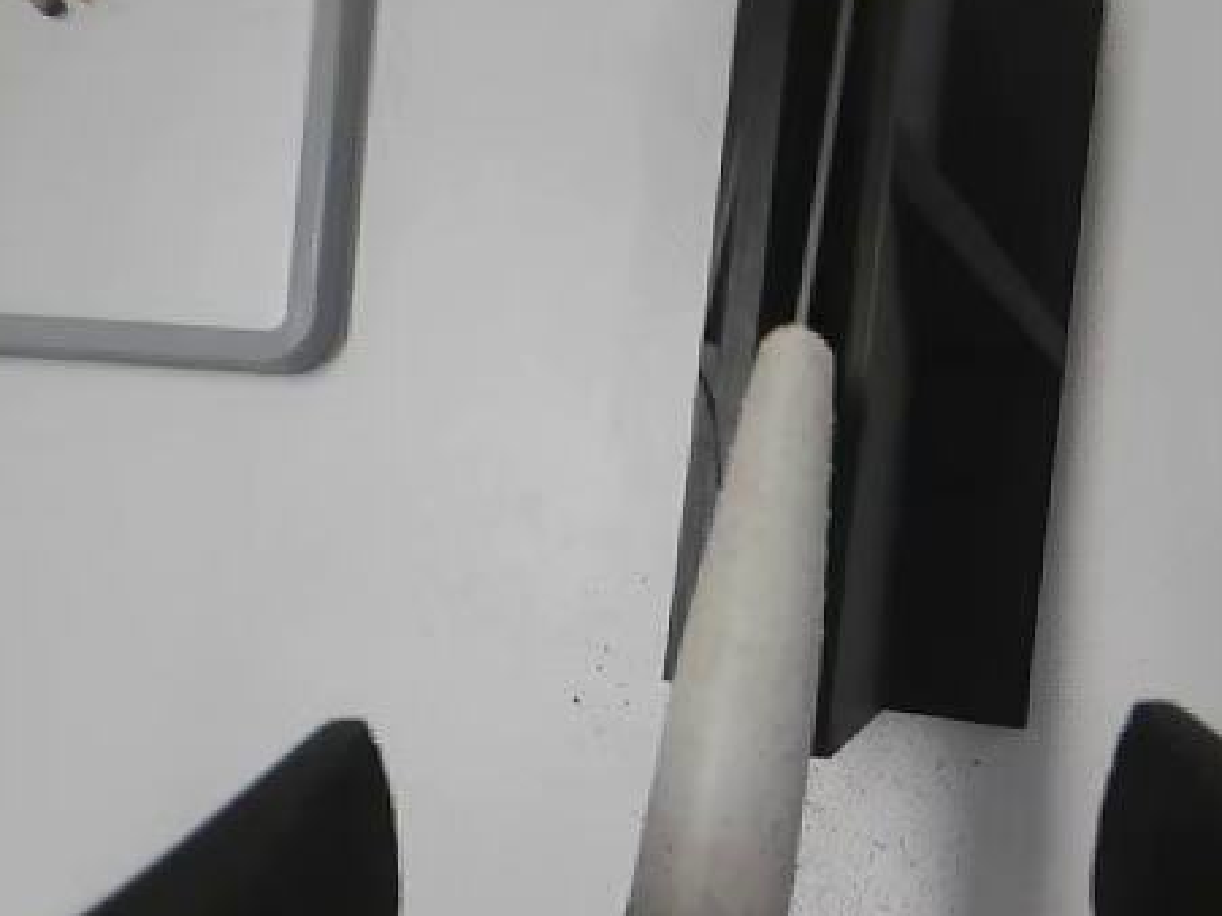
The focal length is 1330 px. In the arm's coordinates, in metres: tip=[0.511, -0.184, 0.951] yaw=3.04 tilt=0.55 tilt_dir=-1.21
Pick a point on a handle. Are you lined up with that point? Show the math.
Handle: at (719, 841)
Going straight down, the gripper lands at: (815, 783)
Offset right in the image ≈ -0.009 m
Offset up in the image ≈ -0.006 m
Image right, in the arm's axes = (cos(yaw), sin(yaw)) = (cos(3.04), sin(3.04)) = (-0.995, 0.101)
Image up, in the arm's axes = (-sin(yaw), cos(yaw)) = (-0.101, -0.995)
Move = offset right × image right + offset up × image up = -0.009 × (-0.995, 0.101) + (-0.006) × (-0.101, -0.995) = (0.010, 0.005) m
Goal = tip + move = (0.511, -0.184) + (0.010, 0.005) = (0.521, -0.179) m
Length of the move = √(0.010² + 0.005²) = 0.011 m
Lined up (within 0.02 m)? 0.011 < 0.02, so yes
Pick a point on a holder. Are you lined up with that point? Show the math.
Holder: at (949, 350)
Going straight down, the gripper lands at: (815, 783)
Offset right in the image ≈ 0.004 m
Offset up in the image ≈ 0.073 m
Image right, in the arm's axes = (cos(yaw), sin(yaw)) = (cos(3.04), sin(3.04)) = (-0.995, 0.101)
Image up, in the arm's axes = (-sin(yaw), cos(yaw)) = (-0.101, -0.995)
Move = offset right × image right + offset up × image up = 0.004 × (-0.995, 0.101) + 0.073 × (-0.101, -0.995) = (-0.011, -0.072) m
Goal = tip + move = (0.511, -0.184) + (-0.011, -0.072) = (0.500, -0.256) m
Length of the move = √((-0.011)² + (-0.072)²) = 0.073 m
Lined up (within 0.02 m)? 0.073 ≥ 0.02, so no
